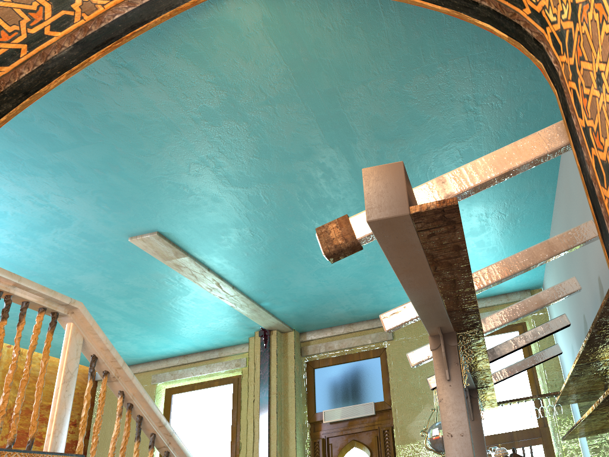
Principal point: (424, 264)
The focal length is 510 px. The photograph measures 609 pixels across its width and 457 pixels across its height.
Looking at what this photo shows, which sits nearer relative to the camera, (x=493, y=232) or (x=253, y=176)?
(x=253, y=176)

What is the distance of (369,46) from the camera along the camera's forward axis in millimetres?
3798

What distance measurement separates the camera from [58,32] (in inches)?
115

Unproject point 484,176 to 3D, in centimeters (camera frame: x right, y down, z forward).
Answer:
(27, -43, 244)

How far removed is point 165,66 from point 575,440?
734cm

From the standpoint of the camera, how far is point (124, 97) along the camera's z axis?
390 centimetres

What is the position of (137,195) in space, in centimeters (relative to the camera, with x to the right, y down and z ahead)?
(-287, -69, 501)

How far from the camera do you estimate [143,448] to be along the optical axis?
9017 mm

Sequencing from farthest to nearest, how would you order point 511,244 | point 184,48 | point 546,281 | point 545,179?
1. point 546,281
2. point 511,244
3. point 545,179
4. point 184,48

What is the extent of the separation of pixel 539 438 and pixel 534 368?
1.13 m

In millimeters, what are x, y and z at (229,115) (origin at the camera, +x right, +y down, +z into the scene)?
(-1662, -1247, 4223)

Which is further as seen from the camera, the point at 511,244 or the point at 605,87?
the point at 511,244

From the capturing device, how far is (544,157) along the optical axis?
2.46 metres

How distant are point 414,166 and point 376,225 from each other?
3317 mm

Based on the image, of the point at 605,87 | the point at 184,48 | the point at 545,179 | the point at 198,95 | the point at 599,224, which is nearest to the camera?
the point at 605,87

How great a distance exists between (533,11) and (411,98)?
84.4 inches

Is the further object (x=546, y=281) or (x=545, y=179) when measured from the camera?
(x=546, y=281)

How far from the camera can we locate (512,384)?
853cm

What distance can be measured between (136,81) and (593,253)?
161 inches

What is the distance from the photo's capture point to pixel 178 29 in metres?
3.45

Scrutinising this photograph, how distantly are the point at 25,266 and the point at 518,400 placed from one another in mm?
6225

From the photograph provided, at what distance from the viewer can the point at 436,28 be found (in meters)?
3.74

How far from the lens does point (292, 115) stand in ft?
14.2
